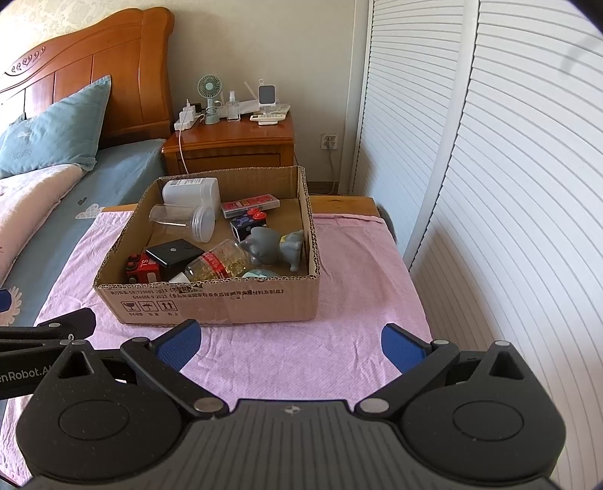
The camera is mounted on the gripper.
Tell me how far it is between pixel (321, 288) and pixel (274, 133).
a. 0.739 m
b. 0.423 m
a

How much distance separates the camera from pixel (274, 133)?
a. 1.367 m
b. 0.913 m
b

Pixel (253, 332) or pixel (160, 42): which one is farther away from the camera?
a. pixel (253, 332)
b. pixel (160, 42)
b

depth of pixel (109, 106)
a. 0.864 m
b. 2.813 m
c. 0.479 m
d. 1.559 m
a

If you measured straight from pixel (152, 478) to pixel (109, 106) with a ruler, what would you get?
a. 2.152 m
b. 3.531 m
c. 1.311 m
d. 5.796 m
c

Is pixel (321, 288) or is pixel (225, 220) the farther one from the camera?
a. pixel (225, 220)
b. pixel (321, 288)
a

